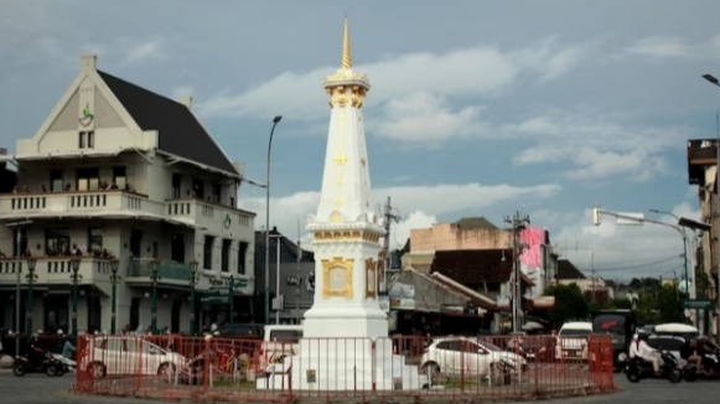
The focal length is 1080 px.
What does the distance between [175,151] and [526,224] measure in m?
34.8

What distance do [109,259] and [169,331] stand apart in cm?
472

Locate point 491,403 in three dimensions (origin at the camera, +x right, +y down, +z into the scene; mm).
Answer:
(2680, 4109, 22171)

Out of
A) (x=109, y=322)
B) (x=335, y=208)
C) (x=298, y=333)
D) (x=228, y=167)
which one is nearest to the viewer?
(x=335, y=208)

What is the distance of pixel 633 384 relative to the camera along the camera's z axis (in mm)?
31142

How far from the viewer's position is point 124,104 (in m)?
48.0

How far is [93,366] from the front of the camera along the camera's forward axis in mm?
25347

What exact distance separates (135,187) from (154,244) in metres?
3.02

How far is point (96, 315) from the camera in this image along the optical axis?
1834 inches

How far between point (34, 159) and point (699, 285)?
1587 inches

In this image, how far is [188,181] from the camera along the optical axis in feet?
168

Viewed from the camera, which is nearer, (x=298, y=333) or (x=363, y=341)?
(x=363, y=341)

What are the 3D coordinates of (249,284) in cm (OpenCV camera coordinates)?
(-561, 419, 5517)

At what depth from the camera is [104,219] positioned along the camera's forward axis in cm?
4618

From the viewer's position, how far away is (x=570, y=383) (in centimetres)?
2559

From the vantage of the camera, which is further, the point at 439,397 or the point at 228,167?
the point at 228,167

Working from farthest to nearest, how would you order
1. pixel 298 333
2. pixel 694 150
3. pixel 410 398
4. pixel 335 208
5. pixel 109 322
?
pixel 694 150
pixel 109 322
pixel 298 333
pixel 335 208
pixel 410 398

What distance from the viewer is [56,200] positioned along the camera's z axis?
47.0 metres

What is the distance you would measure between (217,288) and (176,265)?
320 cm

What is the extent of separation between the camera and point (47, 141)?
4839 centimetres

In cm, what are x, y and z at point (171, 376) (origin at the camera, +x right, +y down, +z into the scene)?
(-462, 427, 2661)

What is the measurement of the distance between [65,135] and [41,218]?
3972 millimetres

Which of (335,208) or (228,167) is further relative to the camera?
(228,167)
